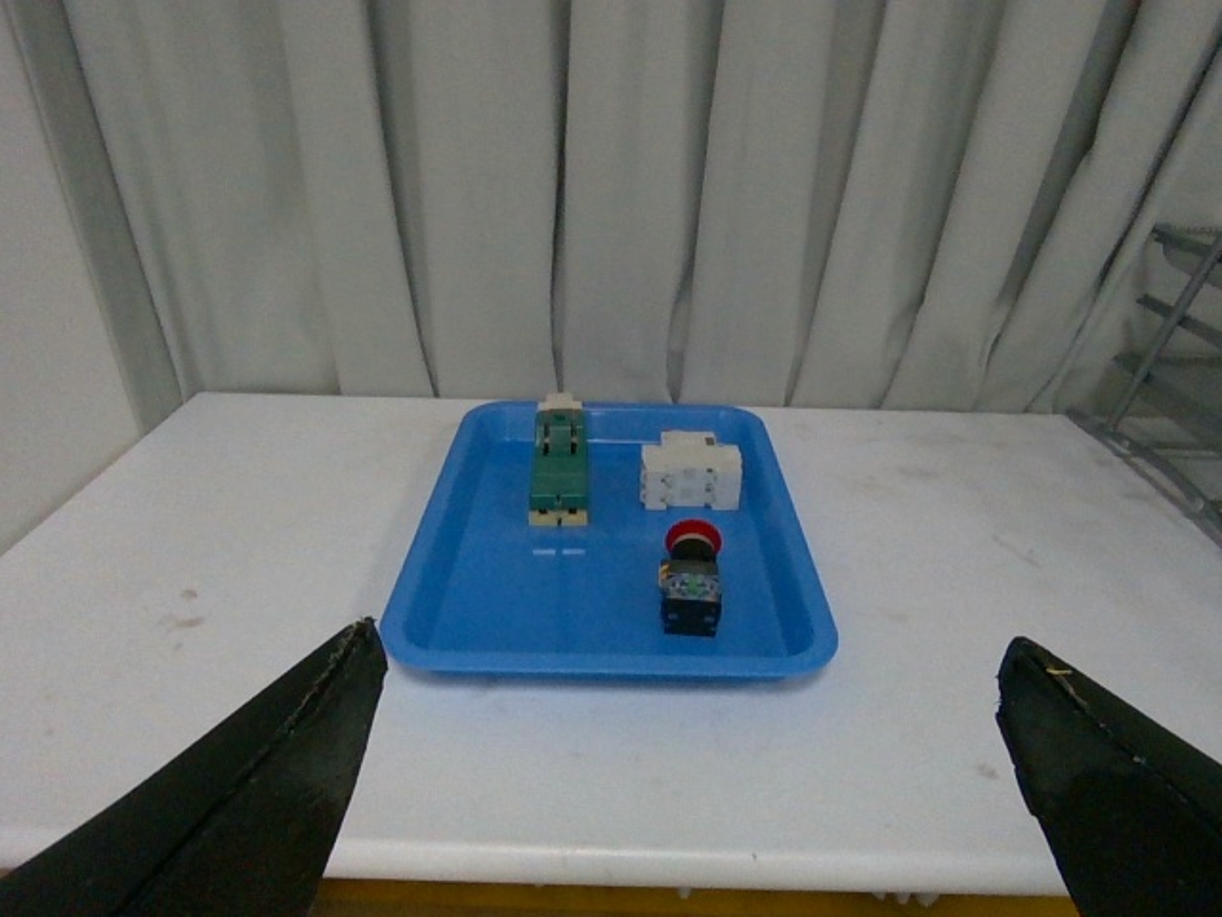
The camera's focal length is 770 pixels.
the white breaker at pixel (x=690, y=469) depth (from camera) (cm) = 58.2
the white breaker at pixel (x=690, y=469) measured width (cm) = 7.6
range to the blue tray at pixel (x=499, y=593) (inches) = 20.1
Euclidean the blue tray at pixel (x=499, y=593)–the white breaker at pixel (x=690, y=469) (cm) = 17.4
